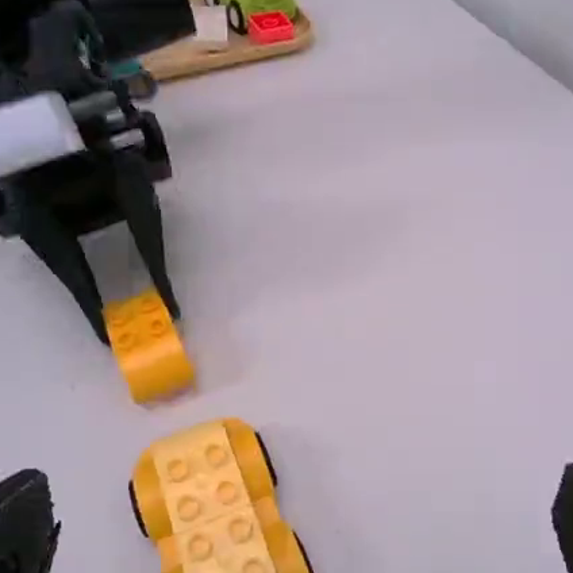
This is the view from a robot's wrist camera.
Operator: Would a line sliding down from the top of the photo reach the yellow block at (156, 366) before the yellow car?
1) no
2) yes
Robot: 2
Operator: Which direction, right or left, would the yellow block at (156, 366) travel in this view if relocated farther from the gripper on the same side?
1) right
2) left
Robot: 2
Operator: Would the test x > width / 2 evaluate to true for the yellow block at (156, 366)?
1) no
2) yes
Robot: 1
